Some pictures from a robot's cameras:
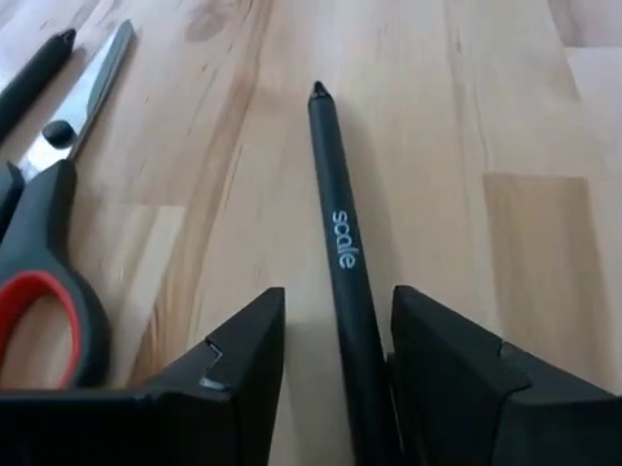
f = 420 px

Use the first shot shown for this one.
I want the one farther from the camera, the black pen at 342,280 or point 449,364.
black pen at 342,280

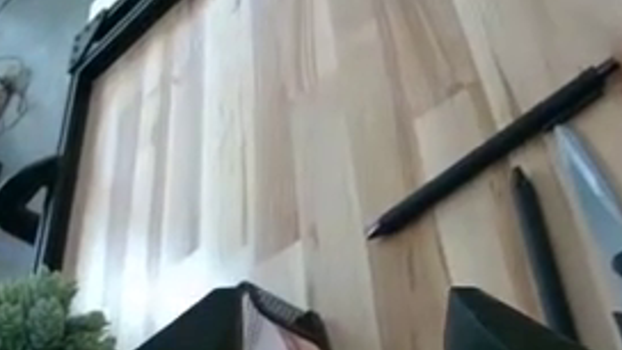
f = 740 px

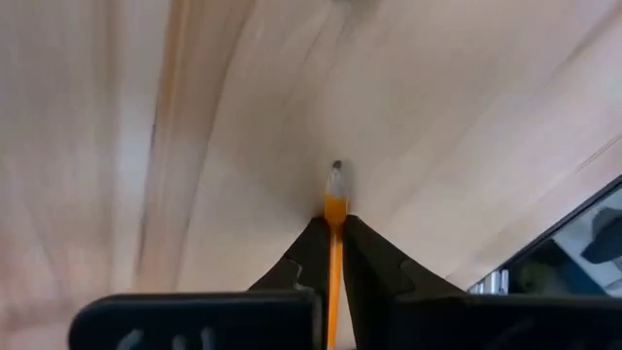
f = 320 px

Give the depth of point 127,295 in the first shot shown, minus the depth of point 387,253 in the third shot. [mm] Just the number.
33

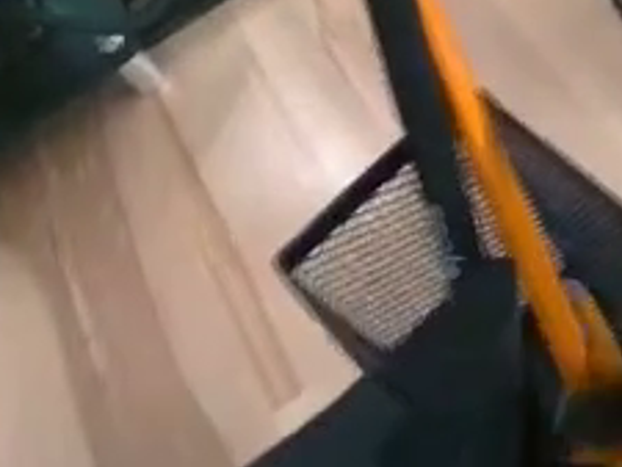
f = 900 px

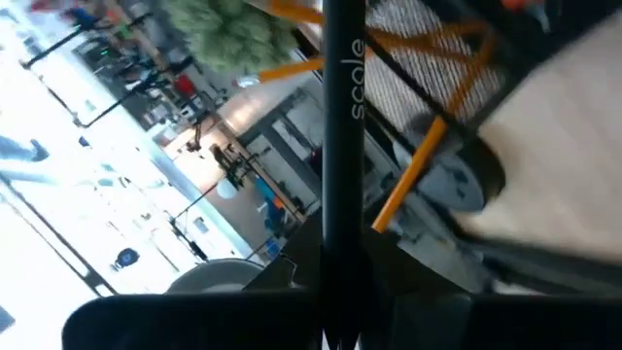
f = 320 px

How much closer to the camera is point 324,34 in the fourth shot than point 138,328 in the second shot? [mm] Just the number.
178

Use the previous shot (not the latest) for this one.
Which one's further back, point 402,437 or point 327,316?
point 327,316

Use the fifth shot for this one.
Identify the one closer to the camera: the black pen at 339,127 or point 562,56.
black pen at 339,127

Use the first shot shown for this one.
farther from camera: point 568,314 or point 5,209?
point 5,209

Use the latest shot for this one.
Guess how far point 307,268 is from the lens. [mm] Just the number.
68

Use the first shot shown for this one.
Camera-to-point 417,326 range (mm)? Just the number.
86

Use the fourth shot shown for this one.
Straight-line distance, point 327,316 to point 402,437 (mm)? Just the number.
107

